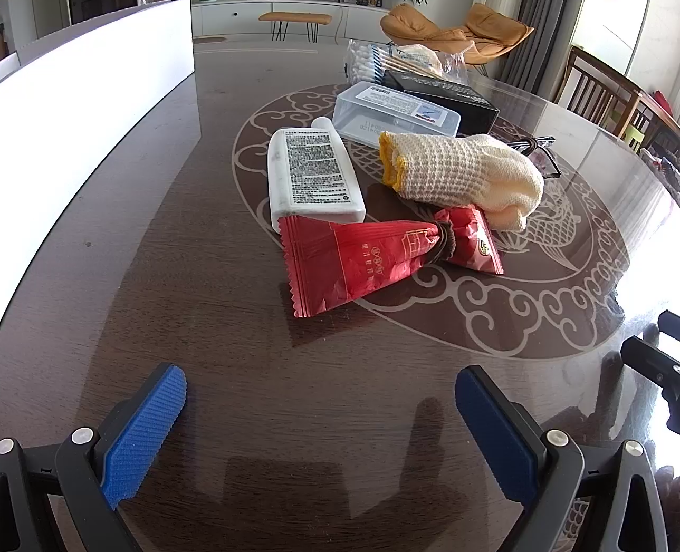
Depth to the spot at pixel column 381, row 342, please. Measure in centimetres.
13.6

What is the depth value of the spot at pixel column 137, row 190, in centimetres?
17.3

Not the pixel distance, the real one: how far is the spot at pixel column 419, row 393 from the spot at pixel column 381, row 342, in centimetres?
2.7

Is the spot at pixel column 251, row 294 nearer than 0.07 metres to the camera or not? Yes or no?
No.

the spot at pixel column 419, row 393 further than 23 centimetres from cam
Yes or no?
No.

